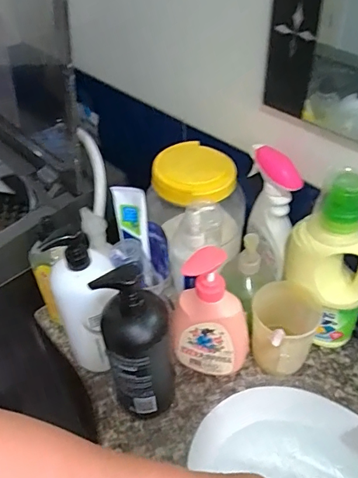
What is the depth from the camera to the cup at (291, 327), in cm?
61.0
